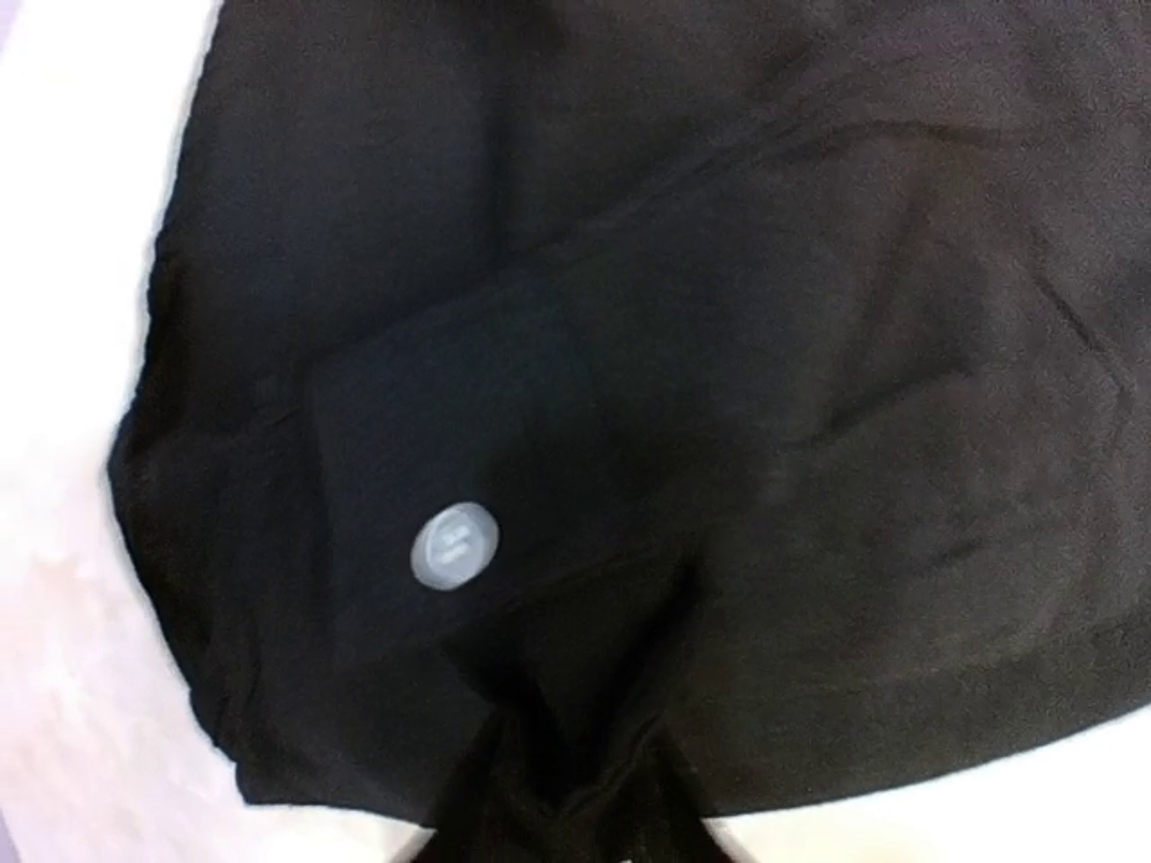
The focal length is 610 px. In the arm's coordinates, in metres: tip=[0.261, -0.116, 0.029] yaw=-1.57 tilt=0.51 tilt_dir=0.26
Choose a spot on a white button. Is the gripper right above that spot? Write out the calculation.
White button: at (454, 549)
Where the gripper would land: (584, 705)
Error right in the image ≈ -0.025 m
Error up in the image ≈ 0.029 m
Image right, in the arm's axes = (cos(yaw), sin(yaw)) = (cos(-1.57), sin(-1.57)) = (0.001, -1.000)
Image up, in the arm's axes = (-sin(yaw), cos(yaw)) = (1.000, 0.001)
Move = error right · image right + error up · image up = -0.025 · (0.001, -1.000) + 0.029 · (1.000, 0.001) = (0.029, 0.025) m
Goal = tip + move = (0.261, -0.116) + (0.029, 0.025) = (0.290, -0.091) m
Distance to move = √(0.029² + 0.025²) = 0.038 m
Lined up (within 0.02 m)? 0.038 ≥ 0.02, so no
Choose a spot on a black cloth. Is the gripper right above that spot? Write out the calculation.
Black cloth: at (758, 297)
Where the gripper would land: (584, 705)
Error right in the image ≈ 0.032 m
Error up in the image ≈ 0.076 m
Image right, in the arm's axes = (cos(yaw), sin(yaw)) = (cos(-1.57), sin(-1.57)) = (0.001, -1.000)
Image up, in the arm's axes = (-sin(yaw), cos(yaw)) = (1.000, 0.001)
Move = error right · image right + error up · image up = 0.032 · (0.001, -1.000) + 0.076 · (1.000, 0.001) = (0.076, -0.032) m
Goal = tip + move = (0.261, -0.116) + (0.076, -0.032) = (0.337, -0.148) m
Distance to move = √(0.076² + (-0.032)²) = 0.082 m
Lined up (within 0.02 m)? 0.082 ≥ 0.02, so no
